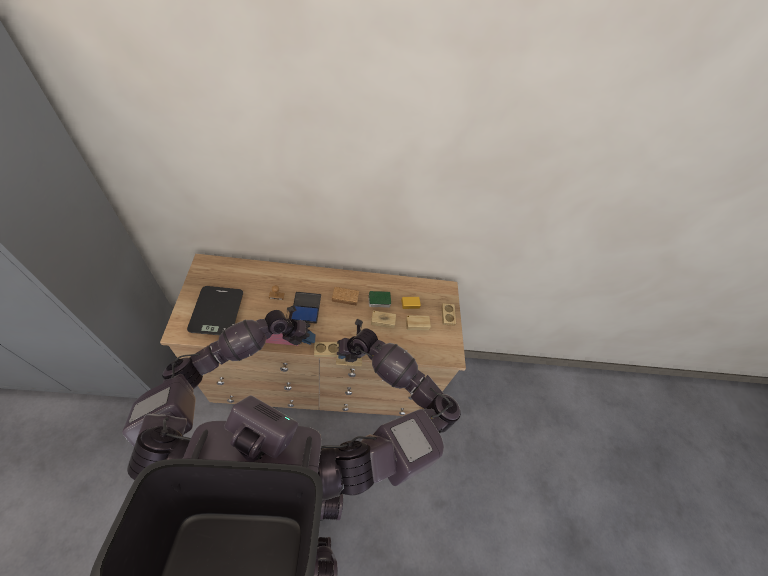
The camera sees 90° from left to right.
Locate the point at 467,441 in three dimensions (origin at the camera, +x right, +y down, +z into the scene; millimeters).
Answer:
(483, 888, 2224)

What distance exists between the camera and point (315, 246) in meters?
1.669

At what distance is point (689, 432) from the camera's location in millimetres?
2453

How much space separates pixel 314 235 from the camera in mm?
1611

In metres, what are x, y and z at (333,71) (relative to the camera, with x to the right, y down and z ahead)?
(-0.139, -0.596, 1.059)

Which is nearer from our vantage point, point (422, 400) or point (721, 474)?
point (422, 400)

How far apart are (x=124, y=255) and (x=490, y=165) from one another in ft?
4.920

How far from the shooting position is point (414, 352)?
158.5 cm

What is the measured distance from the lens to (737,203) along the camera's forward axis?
140.3 centimetres

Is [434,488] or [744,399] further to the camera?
[744,399]

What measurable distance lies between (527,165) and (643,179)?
0.416m

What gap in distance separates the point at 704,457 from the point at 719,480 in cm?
13.2

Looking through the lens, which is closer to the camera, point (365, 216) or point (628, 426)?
point (365, 216)

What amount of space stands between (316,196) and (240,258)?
532mm

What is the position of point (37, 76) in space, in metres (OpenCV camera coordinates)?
(-0.986, -0.602, 1.094)

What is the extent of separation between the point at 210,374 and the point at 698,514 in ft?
9.029

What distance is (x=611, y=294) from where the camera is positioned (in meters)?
1.904

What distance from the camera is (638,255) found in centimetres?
165.7

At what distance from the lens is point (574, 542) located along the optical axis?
2010 millimetres

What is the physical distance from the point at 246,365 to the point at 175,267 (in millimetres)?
614

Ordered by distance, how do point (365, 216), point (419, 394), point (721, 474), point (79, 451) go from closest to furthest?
point (419, 394) < point (365, 216) < point (79, 451) < point (721, 474)

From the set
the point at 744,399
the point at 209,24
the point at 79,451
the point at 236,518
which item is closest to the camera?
the point at 236,518

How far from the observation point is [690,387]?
264.3 centimetres
